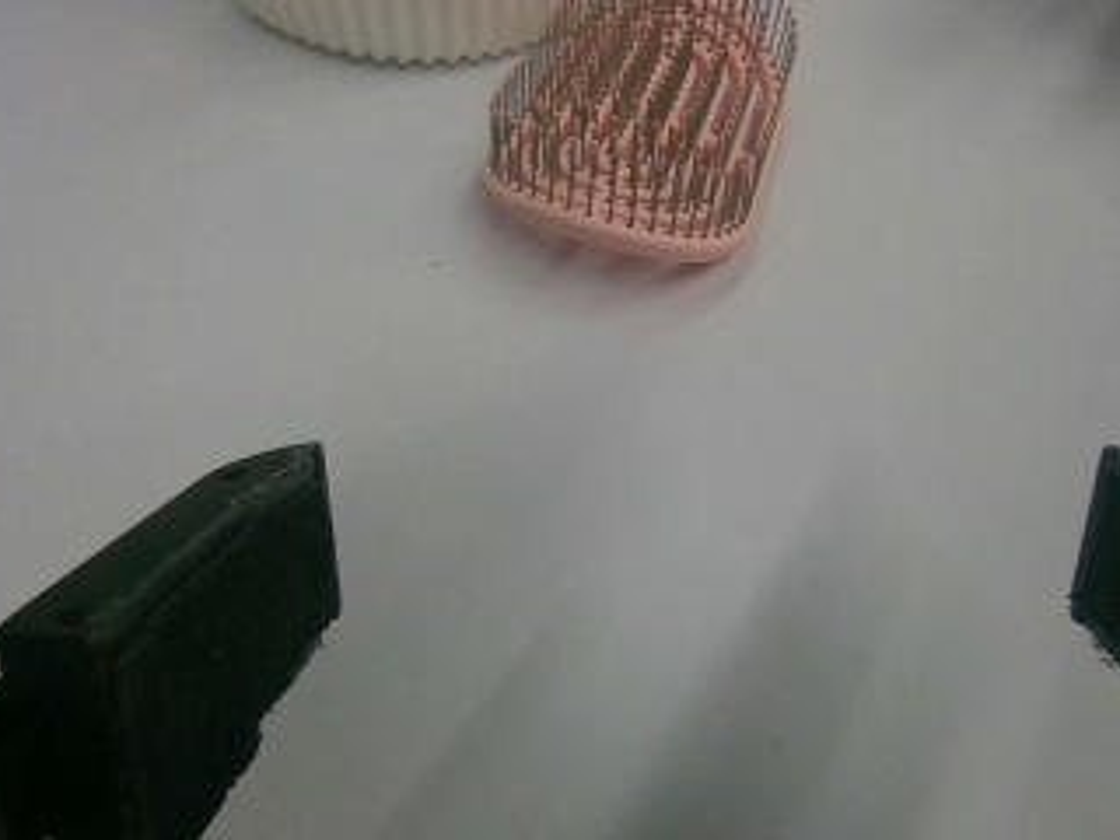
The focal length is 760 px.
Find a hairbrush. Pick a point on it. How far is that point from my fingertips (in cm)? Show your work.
Where the fingertips would meet: pixel (702, 470), depth ≈ 11.4 cm
Hairbrush: pixel (638, 99), depth ≈ 21.2 cm
Forward = object depth - fingertip depth = 21.2 - 11.4 = 9.8 cm
Right of the fingertips ≈ -0.9 cm
Down from the fingertips ≈ -9.7 cm
Distance = √(forward² + right² + down²) = √(9.8² + (-0.9)² + (-9.7)²) = 13.8 cm
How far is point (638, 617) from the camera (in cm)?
14.4
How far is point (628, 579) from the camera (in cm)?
14.8
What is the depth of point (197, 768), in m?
0.062
